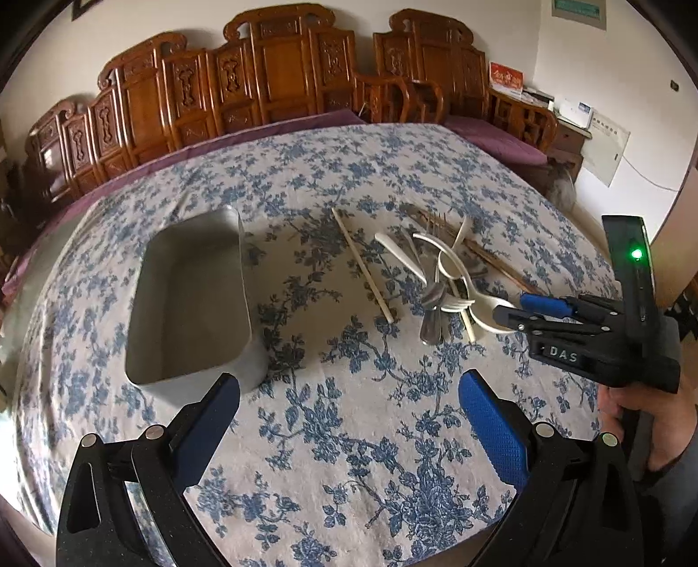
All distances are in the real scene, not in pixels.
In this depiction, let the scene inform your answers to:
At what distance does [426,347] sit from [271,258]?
0.640 ft

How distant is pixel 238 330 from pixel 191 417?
0.584 ft

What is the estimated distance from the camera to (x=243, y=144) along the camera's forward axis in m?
0.585

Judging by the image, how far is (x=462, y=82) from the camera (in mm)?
1121

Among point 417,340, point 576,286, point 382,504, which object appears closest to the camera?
point 382,504

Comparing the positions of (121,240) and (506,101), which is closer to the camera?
(121,240)

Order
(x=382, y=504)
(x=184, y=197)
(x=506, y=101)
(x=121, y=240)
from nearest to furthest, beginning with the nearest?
(x=382, y=504) < (x=121, y=240) < (x=184, y=197) < (x=506, y=101)

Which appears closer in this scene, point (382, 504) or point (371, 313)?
point (382, 504)

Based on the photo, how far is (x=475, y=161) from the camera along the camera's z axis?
51.0 cm

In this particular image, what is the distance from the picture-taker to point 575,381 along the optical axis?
194mm

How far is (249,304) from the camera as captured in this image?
207 mm

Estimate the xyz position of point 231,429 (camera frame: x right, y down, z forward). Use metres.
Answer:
(-0.095, 0.116, 0.180)

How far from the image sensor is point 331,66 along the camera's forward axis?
0.978 m

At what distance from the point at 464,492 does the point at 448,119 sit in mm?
1370

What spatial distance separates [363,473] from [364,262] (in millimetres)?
212

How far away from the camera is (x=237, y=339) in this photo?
0.772 ft

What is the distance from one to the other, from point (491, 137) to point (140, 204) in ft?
4.063

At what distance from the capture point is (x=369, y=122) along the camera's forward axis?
100.2cm

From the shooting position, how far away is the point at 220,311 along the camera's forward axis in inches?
10.05

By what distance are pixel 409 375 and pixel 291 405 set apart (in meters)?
0.099

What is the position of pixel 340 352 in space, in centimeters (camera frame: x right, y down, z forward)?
(-0.7, 5.9, 22.9)

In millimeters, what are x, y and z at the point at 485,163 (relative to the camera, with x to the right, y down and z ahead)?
(304, -274, 513)

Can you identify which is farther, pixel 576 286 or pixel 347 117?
pixel 347 117
